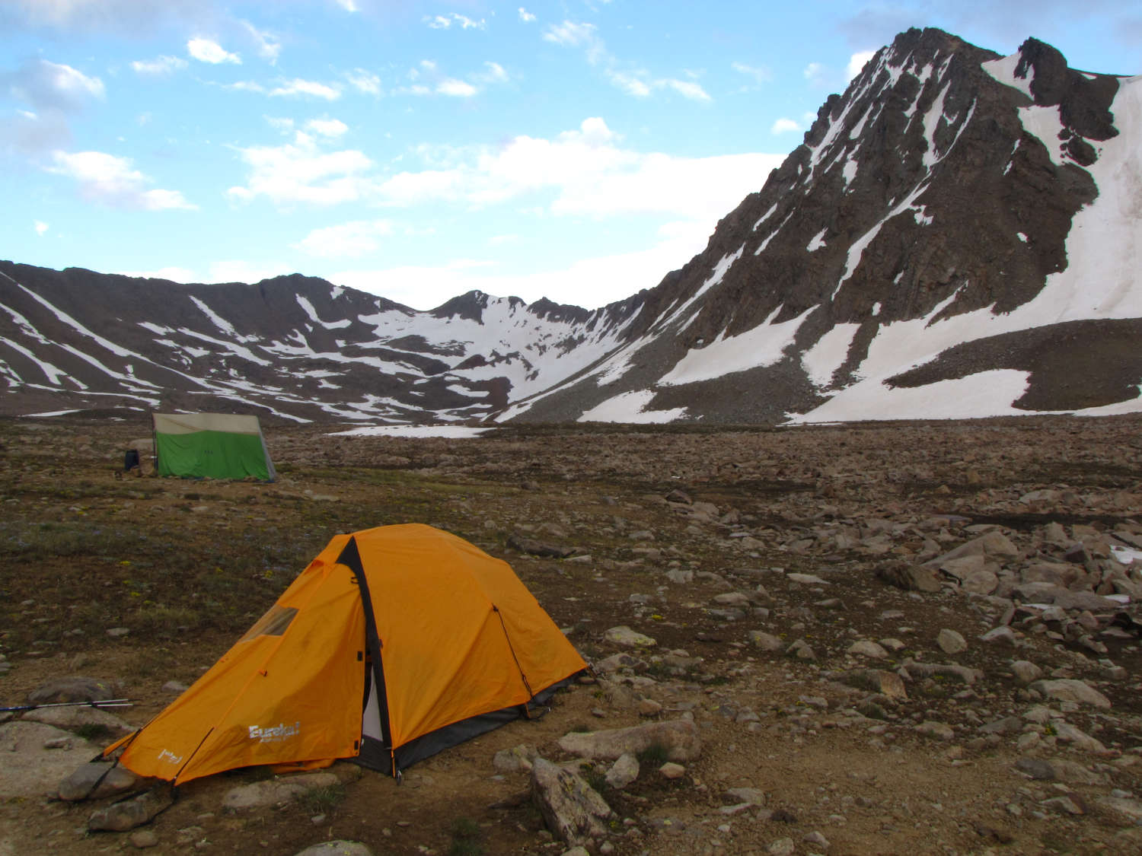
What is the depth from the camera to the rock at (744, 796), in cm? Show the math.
Edge pixels: (723, 793), (765, 798)
Real size across the view ≈ 32.1 cm
Size in pixels = √((765 - 723)² + (798 - 793)²) = 42 px
Focal length ≈ 680 px
Distance from the camera = focal length · real size / size in pixels = 680 · 32.1 / 42 = 519.7 cm
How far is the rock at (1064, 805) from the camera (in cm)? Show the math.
Edge pixels: (1042, 801), (1083, 813)
Real size across the view ≈ 30.0 cm
Size in pixels = √((1083 - 1042)² + (813 - 801)²) = 43 px
Distance from the camera = focal length · real size / size in pixels = 680 · 30.0 / 43 = 474.4 cm
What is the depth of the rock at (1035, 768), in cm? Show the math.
Edge pixels: (1015, 766), (1055, 771)
Real size across the view ≈ 31.0 cm
Size in pixels = √((1055 - 1015)² + (771 - 766)²) = 40 px
Distance from the camera = focal length · real size / size in pixels = 680 · 31.0 / 40 = 527.0 cm
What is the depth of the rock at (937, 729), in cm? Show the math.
Edge pixels: (915, 726), (954, 736)
Real size across the view ≈ 36.1 cm
Size in pixels = √((954 - 915)² + (736 - 726)²) = 40 px
Distance from the camera = focal length · real size / size in pixels = 680 · 36.1 / 40 = 613.7 cm
